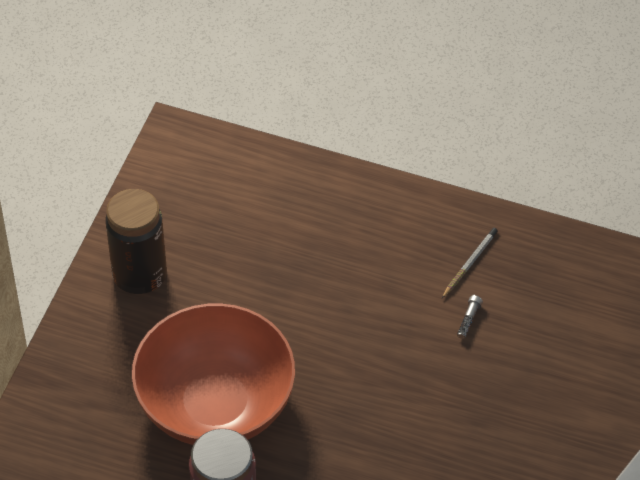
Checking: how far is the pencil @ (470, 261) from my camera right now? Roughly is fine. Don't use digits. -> Two hundred fifty-eight centimetres.
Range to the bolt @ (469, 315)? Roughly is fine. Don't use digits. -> Two hundred fifty-three centimetres.
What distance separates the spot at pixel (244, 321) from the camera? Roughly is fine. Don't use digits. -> Two hundred forty-eight centimetres.
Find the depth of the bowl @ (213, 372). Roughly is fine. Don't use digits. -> Two hundred forty-nine centimetres.
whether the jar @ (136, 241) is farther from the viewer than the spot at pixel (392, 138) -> No.
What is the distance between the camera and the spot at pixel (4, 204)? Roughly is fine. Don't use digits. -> Three hundred forty-seven centimetres.
